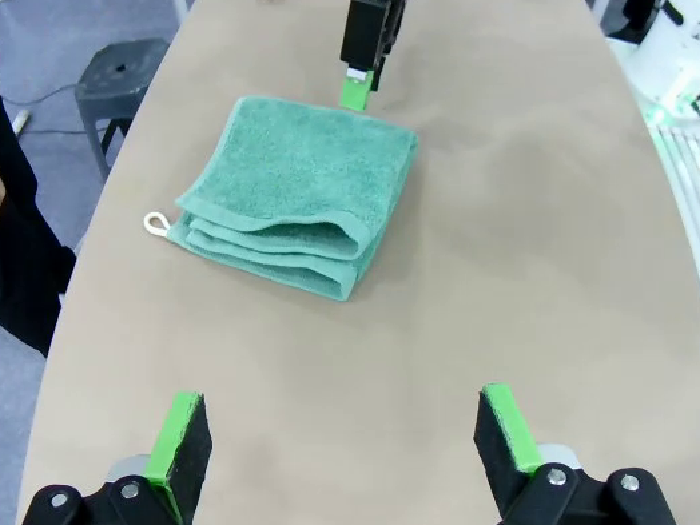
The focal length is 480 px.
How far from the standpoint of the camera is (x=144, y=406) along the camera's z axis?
0.336 meters

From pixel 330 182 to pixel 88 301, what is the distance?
0.785 feet

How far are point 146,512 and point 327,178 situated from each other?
0.369 m

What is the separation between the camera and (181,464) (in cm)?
10.7

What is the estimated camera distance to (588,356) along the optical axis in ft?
1.192

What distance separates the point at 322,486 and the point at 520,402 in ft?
0.526

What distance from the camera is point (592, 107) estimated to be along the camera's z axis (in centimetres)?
51.1

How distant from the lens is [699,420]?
33.3 cm

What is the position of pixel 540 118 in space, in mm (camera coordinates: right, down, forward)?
(211, -160, 494)

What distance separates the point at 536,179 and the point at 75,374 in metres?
0.456

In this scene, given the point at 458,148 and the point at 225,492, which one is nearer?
the point at 225,492

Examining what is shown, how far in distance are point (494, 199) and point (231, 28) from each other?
15.65 inches

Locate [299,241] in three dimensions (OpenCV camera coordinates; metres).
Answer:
(-0.041, -0.017, 0.393)

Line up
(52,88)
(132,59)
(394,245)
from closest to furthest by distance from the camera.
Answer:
(394,245) → (132,59) → (52,88)

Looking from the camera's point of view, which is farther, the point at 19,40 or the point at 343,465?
the point at 19,40

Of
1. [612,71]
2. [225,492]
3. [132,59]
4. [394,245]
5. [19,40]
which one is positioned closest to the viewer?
[225,492]

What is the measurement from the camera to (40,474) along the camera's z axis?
303mm

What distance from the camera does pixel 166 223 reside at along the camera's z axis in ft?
1.364

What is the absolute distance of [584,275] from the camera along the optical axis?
39.9 centimetres

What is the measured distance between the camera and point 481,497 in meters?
0.310

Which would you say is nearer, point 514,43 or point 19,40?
point 514,43

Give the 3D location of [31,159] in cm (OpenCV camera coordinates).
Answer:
(-127.5, -41.7, 162.2)

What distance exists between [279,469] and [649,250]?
392 millimetres
